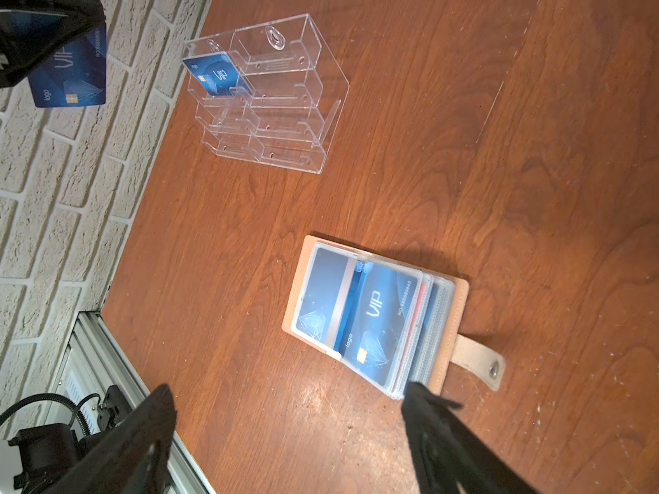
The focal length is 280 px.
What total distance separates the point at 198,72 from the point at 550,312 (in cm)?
42.6

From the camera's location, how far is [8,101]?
352 mm

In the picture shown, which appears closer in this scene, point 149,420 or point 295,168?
point 149,420

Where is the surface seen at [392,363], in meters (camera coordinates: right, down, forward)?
(0.047, 0.085, 0.229)

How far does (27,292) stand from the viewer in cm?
44.5

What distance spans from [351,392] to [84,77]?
0.358 metres

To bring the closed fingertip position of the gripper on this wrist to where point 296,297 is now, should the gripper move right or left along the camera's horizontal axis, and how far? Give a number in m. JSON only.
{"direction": "left", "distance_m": 0.026}

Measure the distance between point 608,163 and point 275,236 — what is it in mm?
289

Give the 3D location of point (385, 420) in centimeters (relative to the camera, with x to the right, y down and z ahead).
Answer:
(4.7, 14.3, 25.6)

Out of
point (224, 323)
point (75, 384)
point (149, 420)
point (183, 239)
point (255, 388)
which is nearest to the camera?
point (149, 420)

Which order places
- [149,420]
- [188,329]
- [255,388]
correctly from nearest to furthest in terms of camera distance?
[149,420], [255,388], [188,329]

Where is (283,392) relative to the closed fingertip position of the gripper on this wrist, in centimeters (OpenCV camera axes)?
(-3.9, 10.1, 20.9)

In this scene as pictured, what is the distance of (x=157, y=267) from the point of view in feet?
1.448

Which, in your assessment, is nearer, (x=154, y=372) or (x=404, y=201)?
(x=404, y=201)

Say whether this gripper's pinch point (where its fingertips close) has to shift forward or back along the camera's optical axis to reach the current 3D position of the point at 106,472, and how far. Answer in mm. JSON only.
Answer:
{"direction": "back", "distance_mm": 39}

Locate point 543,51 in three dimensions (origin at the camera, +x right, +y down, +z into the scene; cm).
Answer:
(16.8, -14.6, 24.7)

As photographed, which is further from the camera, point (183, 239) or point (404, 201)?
point (183, 239)

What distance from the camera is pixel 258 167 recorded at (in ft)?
1.214

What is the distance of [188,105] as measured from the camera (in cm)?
47.0

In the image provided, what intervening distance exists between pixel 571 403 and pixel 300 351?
21.2 cm

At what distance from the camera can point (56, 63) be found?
0.191 metres

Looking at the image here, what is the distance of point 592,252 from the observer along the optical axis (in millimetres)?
218

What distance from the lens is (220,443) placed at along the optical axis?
33.0cm

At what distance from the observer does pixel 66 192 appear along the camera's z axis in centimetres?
45.0

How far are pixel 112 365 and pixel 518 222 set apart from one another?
61.4 centimetres

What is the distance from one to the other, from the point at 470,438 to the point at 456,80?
11.13 inches

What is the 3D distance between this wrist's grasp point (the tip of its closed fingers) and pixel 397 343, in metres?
0.151
